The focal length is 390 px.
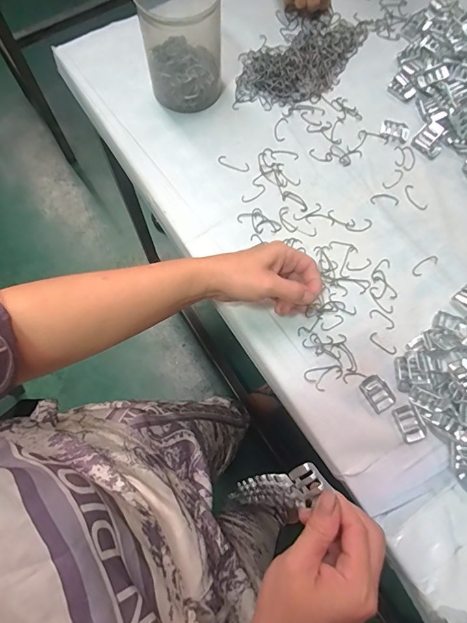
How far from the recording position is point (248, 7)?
2.034 ft

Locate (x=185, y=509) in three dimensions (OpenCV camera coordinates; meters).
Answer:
(-0.048, 0.200, 0.395)

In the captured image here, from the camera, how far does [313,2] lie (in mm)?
576

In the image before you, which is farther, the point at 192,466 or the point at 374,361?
the point at 192,466

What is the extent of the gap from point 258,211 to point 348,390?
24.7cm

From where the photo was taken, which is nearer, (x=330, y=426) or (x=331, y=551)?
(x=331, y=551)

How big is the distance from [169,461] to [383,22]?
725 mm

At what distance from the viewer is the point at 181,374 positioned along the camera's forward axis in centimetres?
123.4

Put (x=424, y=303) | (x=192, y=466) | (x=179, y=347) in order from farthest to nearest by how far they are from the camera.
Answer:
(x=179, y=347), (x=192, y=466), (x=424, y=303)

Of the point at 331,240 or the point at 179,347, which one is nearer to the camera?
the point at 331,240

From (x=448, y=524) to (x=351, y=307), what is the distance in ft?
0.792

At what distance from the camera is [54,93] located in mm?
1421

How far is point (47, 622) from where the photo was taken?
18.0 cm

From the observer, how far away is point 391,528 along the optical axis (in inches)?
15.40

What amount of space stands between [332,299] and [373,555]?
26.8 centimetres

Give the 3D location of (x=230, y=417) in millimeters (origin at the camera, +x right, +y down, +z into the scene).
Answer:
(-5, 189, 696)

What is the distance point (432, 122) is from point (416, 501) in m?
0.478

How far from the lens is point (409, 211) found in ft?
1.667

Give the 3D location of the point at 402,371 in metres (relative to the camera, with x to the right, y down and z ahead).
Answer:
(0.191, 0.067, 0.441)

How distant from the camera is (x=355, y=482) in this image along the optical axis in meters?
0.406

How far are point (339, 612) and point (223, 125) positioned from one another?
549mm

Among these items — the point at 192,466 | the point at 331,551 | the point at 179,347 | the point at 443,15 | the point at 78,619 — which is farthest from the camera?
the point at 179,347

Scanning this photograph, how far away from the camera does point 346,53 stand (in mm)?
592
